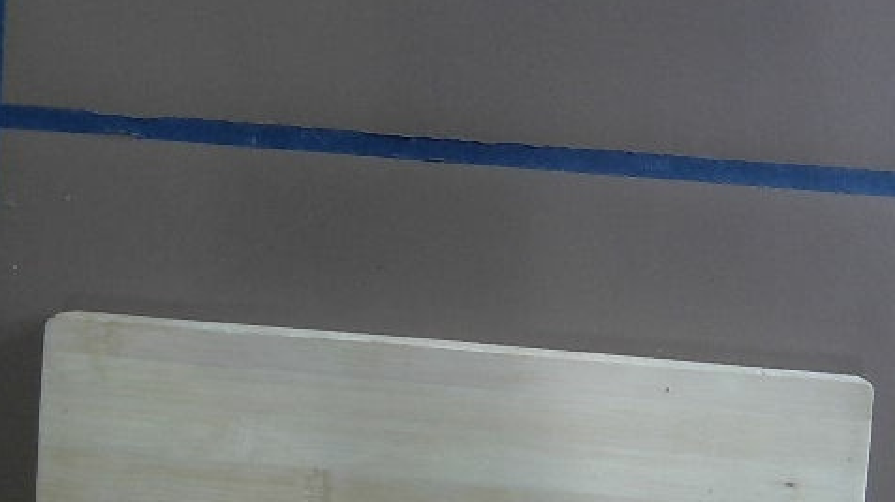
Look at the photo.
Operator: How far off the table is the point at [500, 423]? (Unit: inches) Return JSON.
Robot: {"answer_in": 0.6}
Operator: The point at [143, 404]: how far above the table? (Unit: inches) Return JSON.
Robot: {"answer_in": 0.7}
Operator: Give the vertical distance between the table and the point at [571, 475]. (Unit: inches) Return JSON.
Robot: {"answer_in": 0.6}
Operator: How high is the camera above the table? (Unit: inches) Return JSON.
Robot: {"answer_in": 14.2}
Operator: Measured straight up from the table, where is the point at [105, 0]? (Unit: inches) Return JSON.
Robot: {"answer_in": 0.0}
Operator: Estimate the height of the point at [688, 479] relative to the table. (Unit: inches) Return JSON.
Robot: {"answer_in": 0.6}
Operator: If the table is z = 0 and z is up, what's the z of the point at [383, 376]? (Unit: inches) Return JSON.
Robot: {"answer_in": 0.6}
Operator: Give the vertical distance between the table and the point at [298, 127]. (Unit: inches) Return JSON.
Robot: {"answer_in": 0.0}
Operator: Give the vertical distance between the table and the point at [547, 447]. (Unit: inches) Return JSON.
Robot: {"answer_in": 0.6}
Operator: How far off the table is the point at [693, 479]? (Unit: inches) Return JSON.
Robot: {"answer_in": 0.6}
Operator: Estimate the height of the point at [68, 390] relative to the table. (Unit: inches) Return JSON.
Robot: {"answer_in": 0.7}
